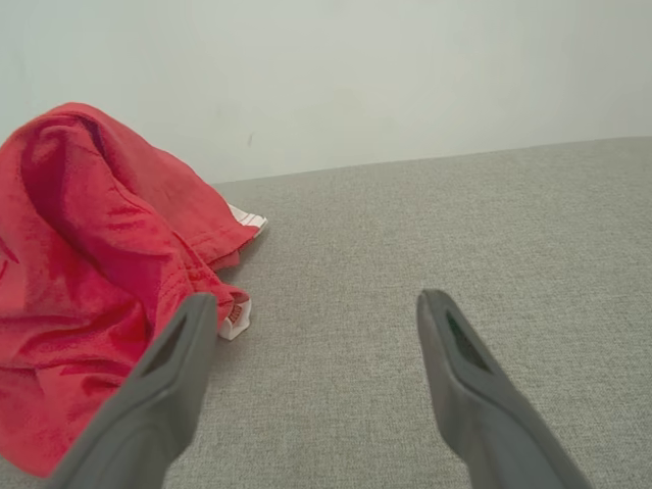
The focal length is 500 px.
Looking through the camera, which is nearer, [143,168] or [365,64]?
[143,168]

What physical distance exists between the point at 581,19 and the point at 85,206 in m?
0.61

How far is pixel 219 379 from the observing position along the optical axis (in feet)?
0.82

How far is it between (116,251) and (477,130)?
0.55 meters

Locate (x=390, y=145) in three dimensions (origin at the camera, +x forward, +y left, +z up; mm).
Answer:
(677, -85, 131)

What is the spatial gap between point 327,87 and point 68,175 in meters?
0.48

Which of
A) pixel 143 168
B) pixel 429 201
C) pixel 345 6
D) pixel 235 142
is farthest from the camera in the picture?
pixel 235 142

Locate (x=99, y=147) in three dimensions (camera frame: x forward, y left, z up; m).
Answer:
(0.227, 0.101, 0.043)

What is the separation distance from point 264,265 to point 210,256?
0.174 feet

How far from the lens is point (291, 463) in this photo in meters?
0.21

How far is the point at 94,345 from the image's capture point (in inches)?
8.55

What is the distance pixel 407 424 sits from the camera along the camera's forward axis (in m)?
0.21

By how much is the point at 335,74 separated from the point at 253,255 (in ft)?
1.23

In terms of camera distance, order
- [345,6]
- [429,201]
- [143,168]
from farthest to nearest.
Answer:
[345,6]
[429,201]
[143,168]

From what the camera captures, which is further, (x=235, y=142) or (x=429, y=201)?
(x=235, y=142)

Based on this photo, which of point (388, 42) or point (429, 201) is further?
point (388, 42)

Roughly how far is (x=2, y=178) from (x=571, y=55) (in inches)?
24.85

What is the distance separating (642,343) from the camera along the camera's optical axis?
23.4cm

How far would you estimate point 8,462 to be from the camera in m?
0.23

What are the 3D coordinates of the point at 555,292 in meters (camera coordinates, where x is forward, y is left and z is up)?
(0.274, -0.129, -0.027)

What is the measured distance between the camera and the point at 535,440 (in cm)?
7.0

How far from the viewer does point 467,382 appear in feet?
0.27

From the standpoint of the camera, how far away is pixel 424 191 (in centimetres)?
41.5
